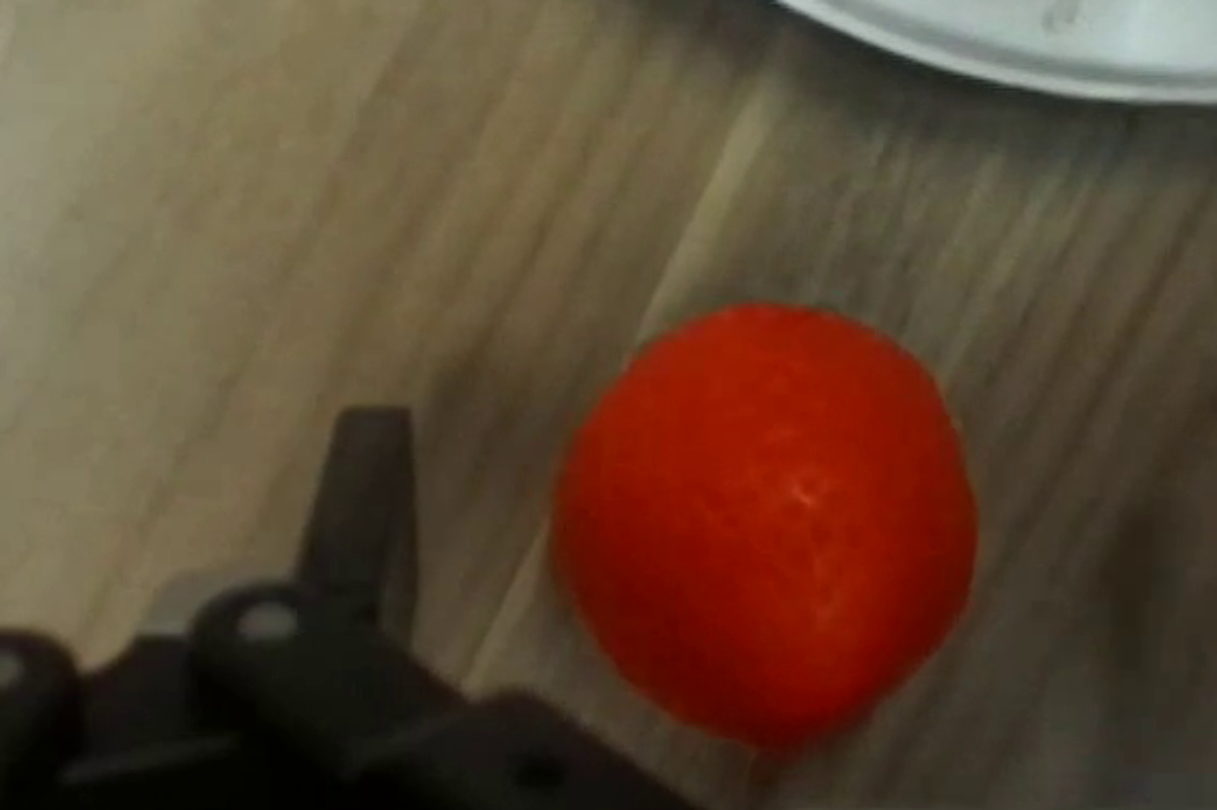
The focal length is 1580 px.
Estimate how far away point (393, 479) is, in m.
0.14
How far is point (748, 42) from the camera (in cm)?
18.8
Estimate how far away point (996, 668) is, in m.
0.20
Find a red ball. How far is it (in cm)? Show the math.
Position in the image: (767, 522)
Endpoints: (631, 688), (909, 353)
Apparent span = sqrt((909 - 631)^2 + (688 - 353)^2) = 435 px
Physical span ≈ 4.4 cm
Depth = focal length * physical span / apparent span = 1580 * 4.4 / 435 = 16.0 cm
